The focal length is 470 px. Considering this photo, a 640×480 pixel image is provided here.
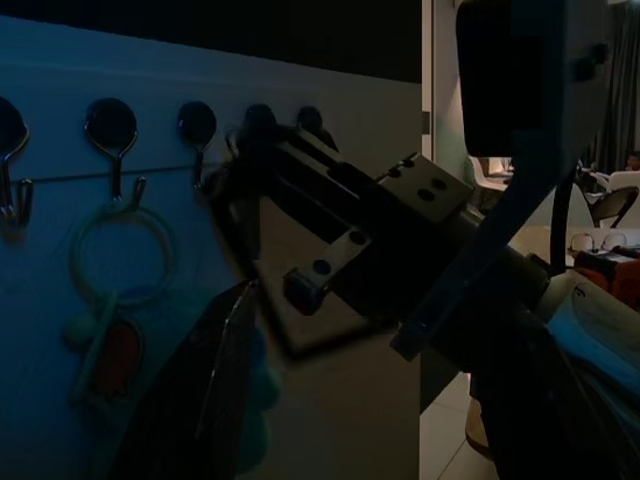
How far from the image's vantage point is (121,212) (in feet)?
0.60

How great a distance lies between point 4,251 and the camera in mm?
150

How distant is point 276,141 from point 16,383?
0.12 meters

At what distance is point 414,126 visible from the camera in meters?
0.41

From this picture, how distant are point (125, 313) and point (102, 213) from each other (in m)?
0.04

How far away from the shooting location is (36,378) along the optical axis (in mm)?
159

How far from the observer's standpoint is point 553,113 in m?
0.10

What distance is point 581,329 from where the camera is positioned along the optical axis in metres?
0.15

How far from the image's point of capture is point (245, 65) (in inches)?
9.56

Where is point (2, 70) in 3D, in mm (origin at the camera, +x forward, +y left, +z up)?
(151, 102, 55)

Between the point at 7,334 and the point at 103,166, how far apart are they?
6.7 cm

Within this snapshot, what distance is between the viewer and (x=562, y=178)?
0.11m

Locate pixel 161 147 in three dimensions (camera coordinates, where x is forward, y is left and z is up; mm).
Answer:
(200, 67, 39)

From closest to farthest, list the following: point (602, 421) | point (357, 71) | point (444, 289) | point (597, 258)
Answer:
1. point (602, 421)
2. point (444, 289)
3. point (357, 71)
4. point (597, 258)

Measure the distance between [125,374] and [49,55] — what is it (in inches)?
4.53

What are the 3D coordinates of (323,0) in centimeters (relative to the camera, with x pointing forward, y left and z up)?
(29.4, -0.2, 15.1)

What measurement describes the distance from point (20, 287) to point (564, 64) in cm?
17.0

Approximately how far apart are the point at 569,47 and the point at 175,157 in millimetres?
158

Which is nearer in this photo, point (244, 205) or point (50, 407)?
point (50, 407)

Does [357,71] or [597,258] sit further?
[597,258]

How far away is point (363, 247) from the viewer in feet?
0.49

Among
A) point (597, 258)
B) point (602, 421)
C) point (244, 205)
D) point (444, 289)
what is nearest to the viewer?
point (602, 421)

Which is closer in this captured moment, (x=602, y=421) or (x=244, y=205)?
(x=602, y=421)
